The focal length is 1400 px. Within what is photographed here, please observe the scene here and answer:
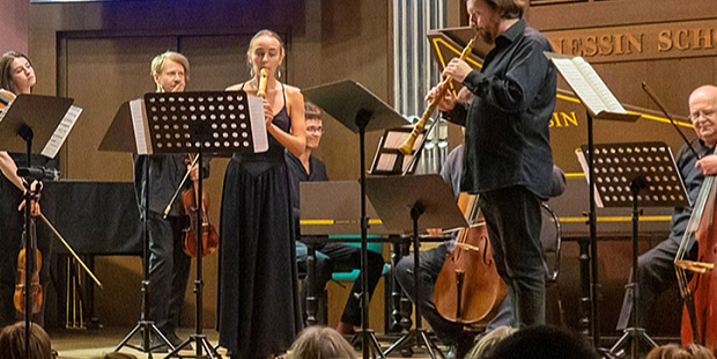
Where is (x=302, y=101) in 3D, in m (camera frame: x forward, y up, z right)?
(6.88, 0.38, -0.27)

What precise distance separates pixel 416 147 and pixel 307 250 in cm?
89

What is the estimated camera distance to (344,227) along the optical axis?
7621mm

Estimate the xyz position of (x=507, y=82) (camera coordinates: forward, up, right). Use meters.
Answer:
(5.38, 0.37, 0.57)

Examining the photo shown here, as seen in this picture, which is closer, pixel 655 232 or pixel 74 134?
pixel 655 232

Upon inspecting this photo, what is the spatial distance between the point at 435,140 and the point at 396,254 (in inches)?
52.2

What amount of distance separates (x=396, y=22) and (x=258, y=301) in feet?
10.2

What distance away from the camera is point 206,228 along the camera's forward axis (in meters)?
7.45

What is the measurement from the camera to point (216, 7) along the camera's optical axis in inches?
407

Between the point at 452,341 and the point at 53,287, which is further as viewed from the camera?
the point at 53,287

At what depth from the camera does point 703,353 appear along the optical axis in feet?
12.1

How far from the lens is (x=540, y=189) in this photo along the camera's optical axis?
5502 mm

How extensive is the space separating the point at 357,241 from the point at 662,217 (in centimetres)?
173

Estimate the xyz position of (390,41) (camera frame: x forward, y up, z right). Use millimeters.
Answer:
(9743, 961, 222)

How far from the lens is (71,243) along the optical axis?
877cm

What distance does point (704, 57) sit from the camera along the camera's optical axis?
7848mm

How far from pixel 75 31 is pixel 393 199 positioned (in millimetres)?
5319

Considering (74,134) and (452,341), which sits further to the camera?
(74,134)

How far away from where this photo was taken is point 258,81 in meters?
6.93

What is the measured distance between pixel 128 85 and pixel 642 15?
4112 millimetres

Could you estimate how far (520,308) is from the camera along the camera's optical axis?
5615mm
